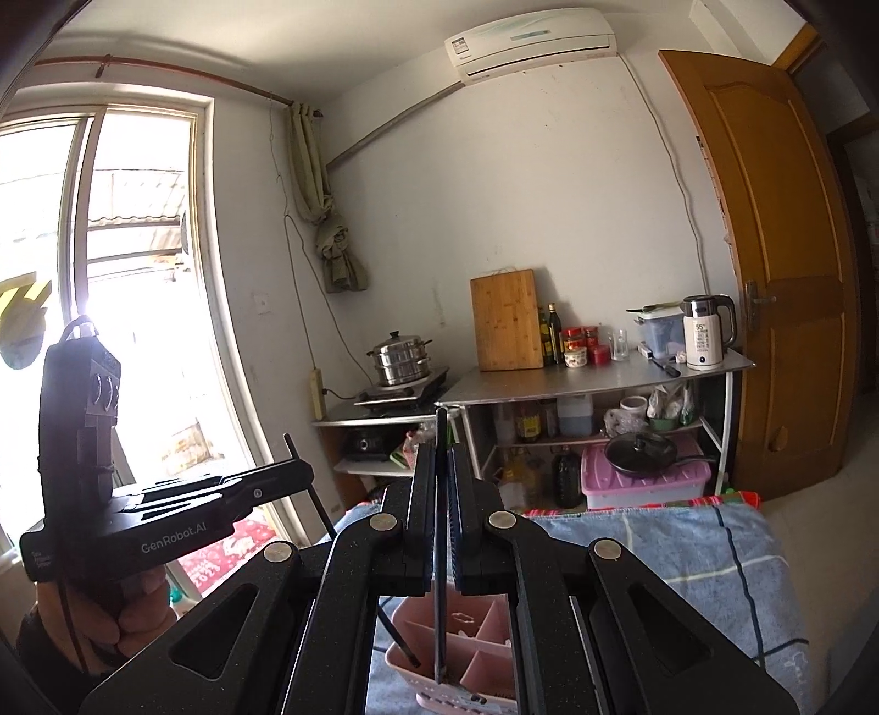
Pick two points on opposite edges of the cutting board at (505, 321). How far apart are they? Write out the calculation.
Physical size: about 29.7 cm
Edges: (474, 324), (538, 318)
Size in pixels = sqrt((538 - 474)^2 + (324 - 318)^2) = 64 px
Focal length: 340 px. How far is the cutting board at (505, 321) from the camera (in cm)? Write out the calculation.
Depth = focal length * physical size / size in pixels = 340 * 29.7 / 64 = 157.8 cm
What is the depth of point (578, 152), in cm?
120.4
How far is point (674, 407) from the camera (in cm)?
117.8
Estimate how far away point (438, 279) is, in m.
1.62
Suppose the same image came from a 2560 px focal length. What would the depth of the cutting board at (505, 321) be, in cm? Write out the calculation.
Depth = focal length * physical size / size in pixels = 2560 * 29.7 / 64 = 1188.0 cm
